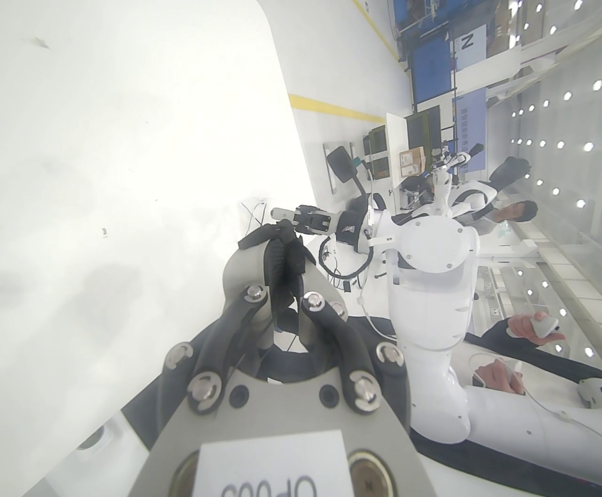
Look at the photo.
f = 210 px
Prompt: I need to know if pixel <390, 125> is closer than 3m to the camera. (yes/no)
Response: yes

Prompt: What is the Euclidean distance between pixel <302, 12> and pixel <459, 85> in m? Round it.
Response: 4.8m

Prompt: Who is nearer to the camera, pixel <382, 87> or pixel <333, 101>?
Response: pixel <333, 101>

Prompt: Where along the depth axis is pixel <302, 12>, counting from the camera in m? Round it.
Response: 1.8m

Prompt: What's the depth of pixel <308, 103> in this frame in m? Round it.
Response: 1.9m

